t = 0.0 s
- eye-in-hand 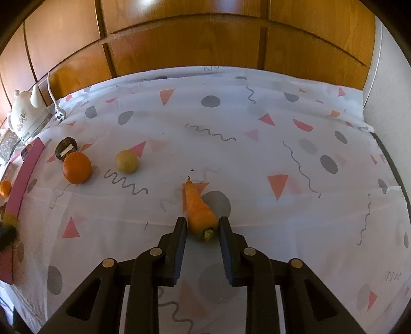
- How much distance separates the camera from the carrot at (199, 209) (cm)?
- About 11.6 centimetres from the camera.
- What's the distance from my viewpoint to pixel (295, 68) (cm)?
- 27.2 centimetres or so.
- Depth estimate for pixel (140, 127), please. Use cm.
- About 20.3 centimetres.
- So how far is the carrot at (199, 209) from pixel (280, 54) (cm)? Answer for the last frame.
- Approximately 39.5 centimetres.
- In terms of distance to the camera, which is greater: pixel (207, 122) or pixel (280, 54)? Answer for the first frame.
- The farther one is pixel (280, 54).
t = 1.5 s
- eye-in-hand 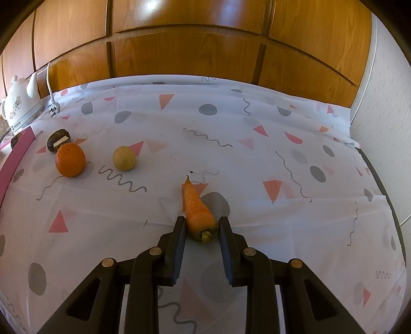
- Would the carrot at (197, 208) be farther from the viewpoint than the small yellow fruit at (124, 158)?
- nope
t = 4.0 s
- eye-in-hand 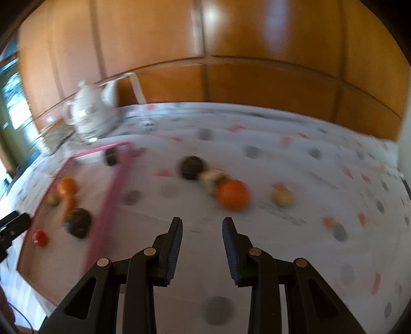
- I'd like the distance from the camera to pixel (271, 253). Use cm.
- It's roughly 14.8 centimetres from the lens.
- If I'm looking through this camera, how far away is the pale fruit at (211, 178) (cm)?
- About 19.7 centimetres.
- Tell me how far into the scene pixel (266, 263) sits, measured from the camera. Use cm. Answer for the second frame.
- The depth is 6.5 centimetres.
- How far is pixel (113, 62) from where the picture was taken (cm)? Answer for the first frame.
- Roughly 28.2 centimetres.
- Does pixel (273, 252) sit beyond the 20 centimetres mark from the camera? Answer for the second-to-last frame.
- nope
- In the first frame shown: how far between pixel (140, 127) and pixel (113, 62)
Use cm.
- Roughly 29.1 centimetres.
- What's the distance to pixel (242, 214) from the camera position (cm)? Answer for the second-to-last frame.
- Somewhere near 13.1 centimetres.
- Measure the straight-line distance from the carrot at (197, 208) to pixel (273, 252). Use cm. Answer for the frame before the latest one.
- That's roughly 7.2 centimetres.
